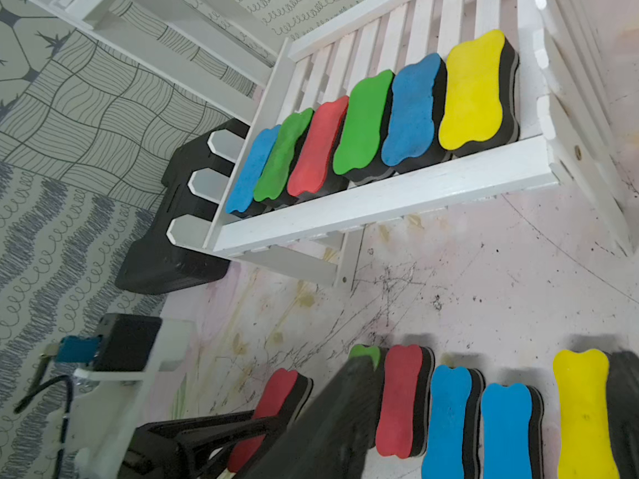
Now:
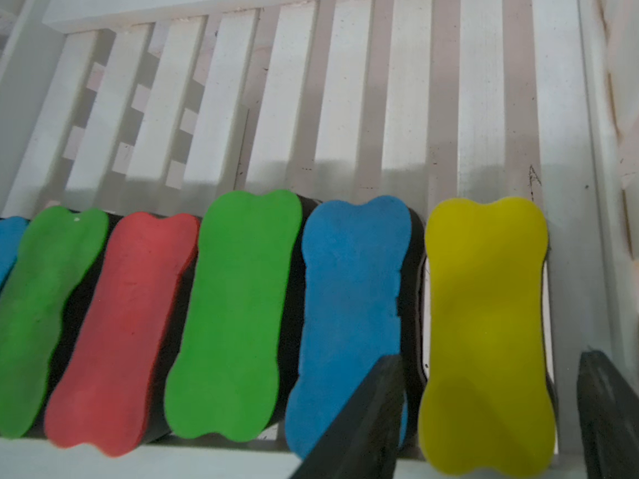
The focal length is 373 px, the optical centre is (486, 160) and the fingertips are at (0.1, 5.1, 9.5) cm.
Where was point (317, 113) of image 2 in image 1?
[406, 48]
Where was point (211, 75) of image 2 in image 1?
[357, 54]
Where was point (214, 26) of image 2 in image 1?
[360, 32]
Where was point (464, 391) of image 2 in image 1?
[460, 112]
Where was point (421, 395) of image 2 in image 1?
[441, 121]
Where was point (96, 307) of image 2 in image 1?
[307, 141]
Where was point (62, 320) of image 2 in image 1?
[294, 150]
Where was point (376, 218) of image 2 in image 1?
[424, 64]
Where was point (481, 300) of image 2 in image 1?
[469, 76]
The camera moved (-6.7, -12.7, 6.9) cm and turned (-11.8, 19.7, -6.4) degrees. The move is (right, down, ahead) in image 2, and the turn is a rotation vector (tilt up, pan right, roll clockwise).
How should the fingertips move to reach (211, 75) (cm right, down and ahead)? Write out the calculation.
Match in image 1: (357, 54)
Lens distortion: small
Without the rotation = (357, 54) rotated by (11.8, -19.7, 6.4) degrees = (185, -99)
Shift in y = -99 − 75 = -174 px
Pixels from centre = -99 − 160 = -259 px
Depth = (focal length × move down − pixels from centre × move ahead) ÷ shift = (373 × (-12.7) − (-259) × 6.9) ÷ (-174) = (-4737.1 − (-1787.1)) ÷ (-174) = -2950 ÷ (-174) = 17.0 cm
Right of the camera ≈ -12.6 cm
Down from the camera ≈ -3.6 cm
Offset = (right, down, depth) − fingertips = (-12.6, -3.6, 17.0) − (0.1, 5.1, 9.5) = (-12.7, -8.7, 7.5) cm
Is that point where the fingertips would close? no
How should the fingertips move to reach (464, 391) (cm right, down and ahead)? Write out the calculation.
Match in image 1: (460, 112)
Lens distortion: small
Without the rotation = (460, 112) rotated by (11.8, -19.7, 6.4) degrees = (328, 11)
Shift in y = 11 − 391 = -380 px
Pixels from centre = 11 − 160 = -149 px
Depth = (focal length × move down − pixels from centre × move ahead) ÷ shift = (373 × (-12.7) − (-149) × 6.9) ÷ (-380) = (-4737.1 − (-1028.1)) ÷ (-380) = -3709 ÷ (-380) = 9.8 cm
Right of the camera ≈ -0.6 cm
Down from the camera ≈ 5.6 cm
Offset = (right, down, depth) − fingertips = (-0.6, 5.6, 9.8) − (0.1, 5.1, 9.5) = (-0.7, 0.5, 0.3) cm
Is that point where the fingertips would close? yes
